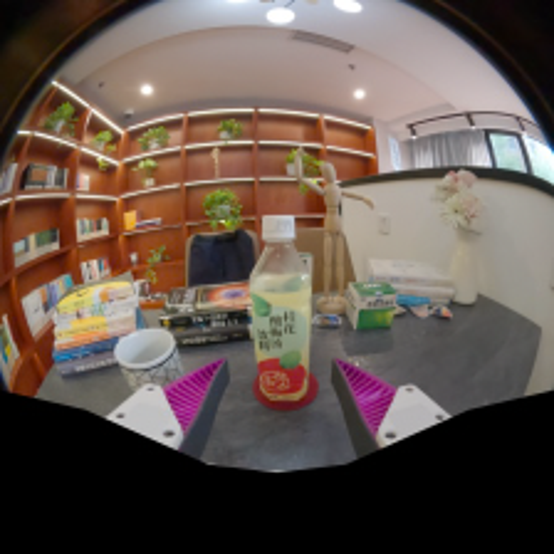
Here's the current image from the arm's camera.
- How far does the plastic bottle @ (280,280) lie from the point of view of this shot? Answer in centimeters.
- Roughly 18.1 cm.
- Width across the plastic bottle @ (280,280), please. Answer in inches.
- Probably around 2.0 in.
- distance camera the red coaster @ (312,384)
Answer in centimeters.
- 26.0 cm or so.
